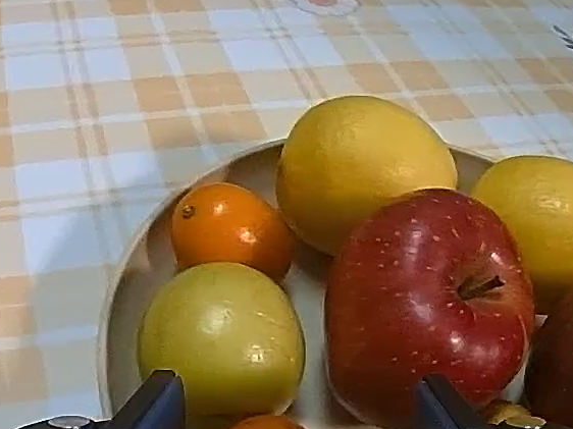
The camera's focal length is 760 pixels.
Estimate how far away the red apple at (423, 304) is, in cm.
20.8
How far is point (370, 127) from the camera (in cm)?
23.8
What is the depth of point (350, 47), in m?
0.38
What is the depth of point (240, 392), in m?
0.19
